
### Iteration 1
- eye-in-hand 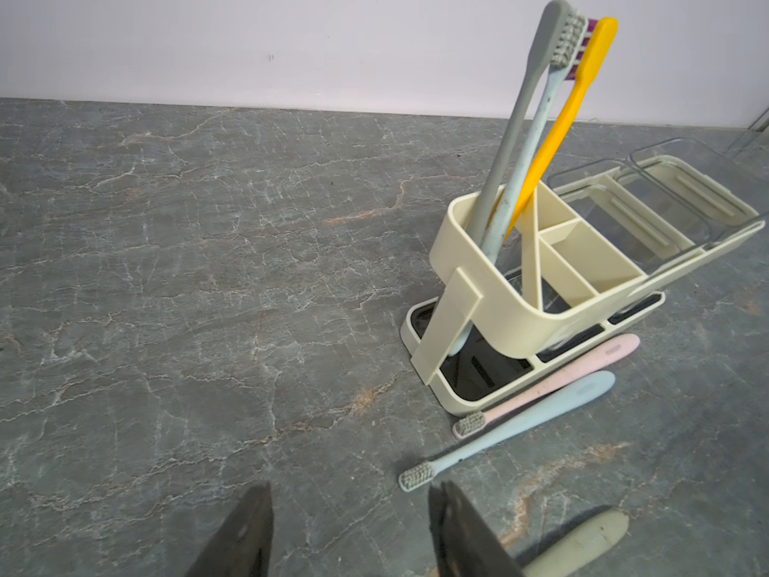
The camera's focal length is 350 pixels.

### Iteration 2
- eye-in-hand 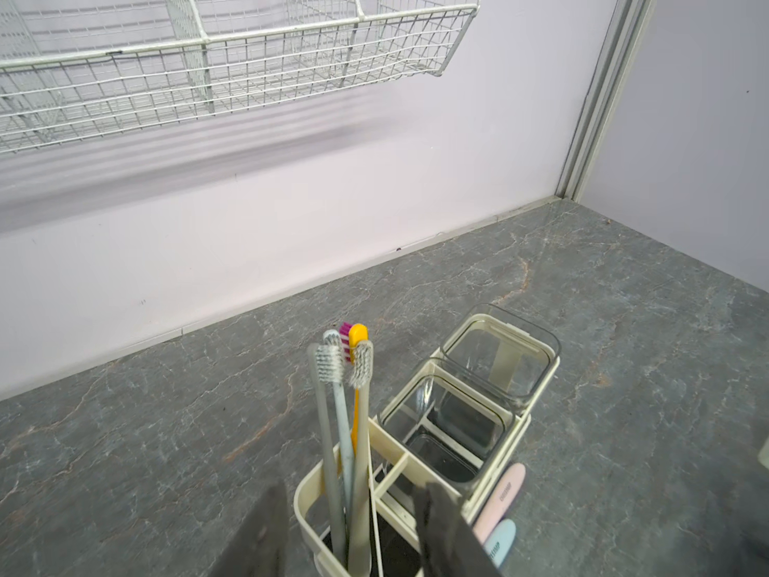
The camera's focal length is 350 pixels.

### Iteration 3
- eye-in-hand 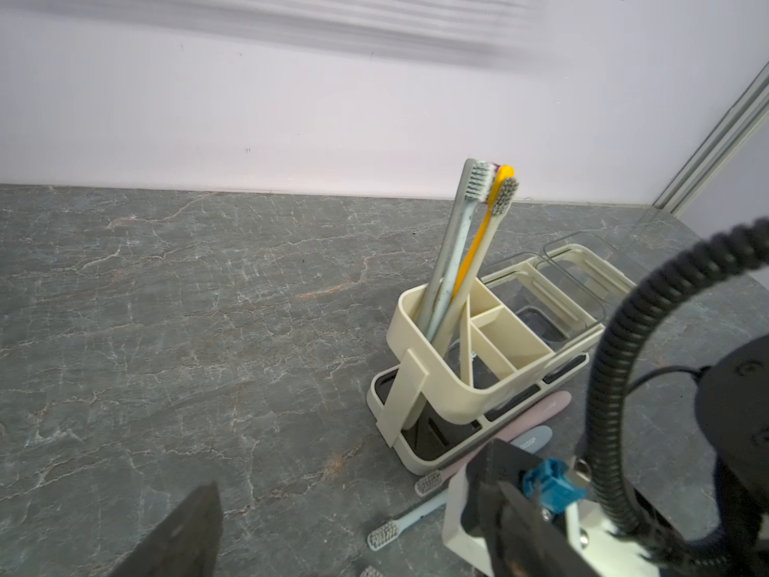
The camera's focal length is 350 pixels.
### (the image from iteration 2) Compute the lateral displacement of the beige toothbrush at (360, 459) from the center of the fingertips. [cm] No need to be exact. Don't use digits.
right: one centimetre

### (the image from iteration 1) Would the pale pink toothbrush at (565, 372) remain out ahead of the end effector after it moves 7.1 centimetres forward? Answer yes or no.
yes

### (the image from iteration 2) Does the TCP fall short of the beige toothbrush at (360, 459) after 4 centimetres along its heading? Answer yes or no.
yes

